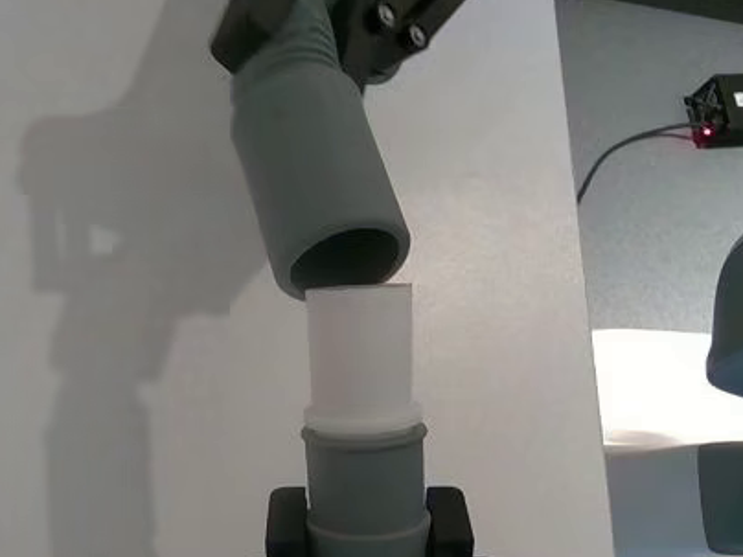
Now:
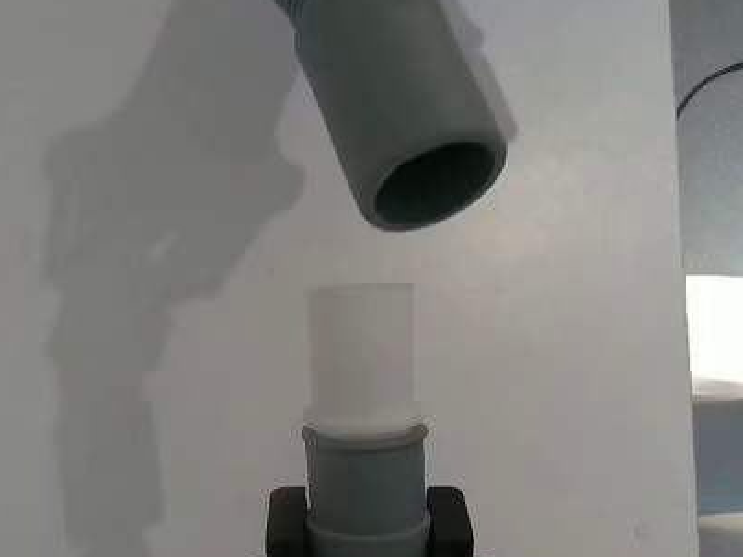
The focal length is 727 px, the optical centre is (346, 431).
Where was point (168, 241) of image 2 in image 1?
[15, 272]
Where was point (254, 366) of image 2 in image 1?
[115, 411]
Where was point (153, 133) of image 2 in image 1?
[1, 154]
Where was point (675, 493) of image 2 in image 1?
[592, 542]
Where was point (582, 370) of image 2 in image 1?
[484, 410]
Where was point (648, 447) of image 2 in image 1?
[559, 492]
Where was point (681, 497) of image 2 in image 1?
[598, 545]
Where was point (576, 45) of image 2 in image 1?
[466, 74]
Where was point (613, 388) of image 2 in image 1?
[519, 429]
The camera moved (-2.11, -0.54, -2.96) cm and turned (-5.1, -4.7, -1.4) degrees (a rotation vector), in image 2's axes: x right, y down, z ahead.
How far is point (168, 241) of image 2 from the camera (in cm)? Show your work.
Same point in image 1: (15, 272)
Lens distortion: small
Corrected for the turn = (15, 272) rotated by (5.1, 4.7, 1.4) degrees = (82, 202)
Shift in x = 82 - 168 = -86 px
Pixels from centre = 82 - 346 = -264 px
Depth = (focal length * move right - pixels from centre * move ahead) / shift = (727 * (-2.11) - (-264) * (-2.96)) / (-86) = (-1533.97 - 781.44) / (-86) = -2315.41 / (-86) = 26.9 cm
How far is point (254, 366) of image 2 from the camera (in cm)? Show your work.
Same point in image 1: (115, 411)
Lens distortion: small
Corrected for the turn = (115, 411) rotated by (5.1, 4.7, 1.4) degrees = (179, 342)
Shift in x = 179 - 254 = -75 px
Pixels from centre = 179 - 346 = -167 px
Depth = (focal length * move right - pixels from centre * move ahead) / shift = (727 * (-2.11) - (-167) * (-2.96)) / (-75) = (-1533.97 - 494.32) / (-75) = -2028.29 / (-75) = 27.0 cm
